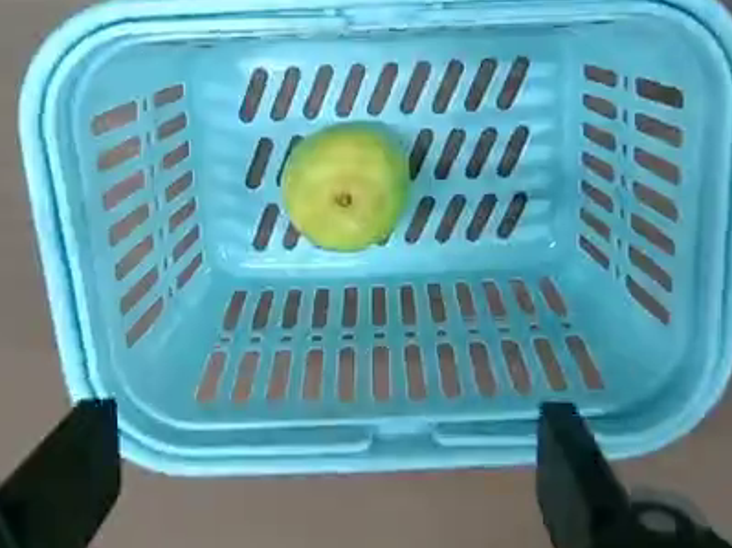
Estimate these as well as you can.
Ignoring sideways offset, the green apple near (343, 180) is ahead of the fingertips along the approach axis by 27.7 centimetres.
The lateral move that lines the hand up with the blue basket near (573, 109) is 13.9 centimetres to the right.
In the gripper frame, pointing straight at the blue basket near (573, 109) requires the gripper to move up.
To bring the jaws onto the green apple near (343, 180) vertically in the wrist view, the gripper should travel 1.7 centimetres up.
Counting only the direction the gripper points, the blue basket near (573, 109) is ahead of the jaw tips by 33.4 centimetres.
